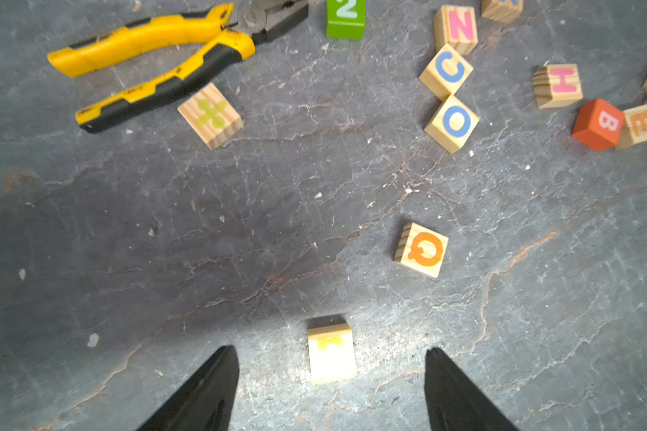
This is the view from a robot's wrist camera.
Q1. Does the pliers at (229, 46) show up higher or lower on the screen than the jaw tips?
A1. Higher.

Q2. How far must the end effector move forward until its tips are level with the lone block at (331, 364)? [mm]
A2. 45 millimeters.

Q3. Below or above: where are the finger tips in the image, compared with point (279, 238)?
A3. Below.

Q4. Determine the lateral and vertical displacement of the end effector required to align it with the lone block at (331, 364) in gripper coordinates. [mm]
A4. Right: 2 millimeters, down: 66 millimeters.

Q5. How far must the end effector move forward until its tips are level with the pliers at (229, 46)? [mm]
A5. 145 millimeters.

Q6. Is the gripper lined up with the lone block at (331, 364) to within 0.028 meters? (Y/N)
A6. N.

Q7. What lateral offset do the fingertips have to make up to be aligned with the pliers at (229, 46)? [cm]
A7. Left: 6.8 centimeters.

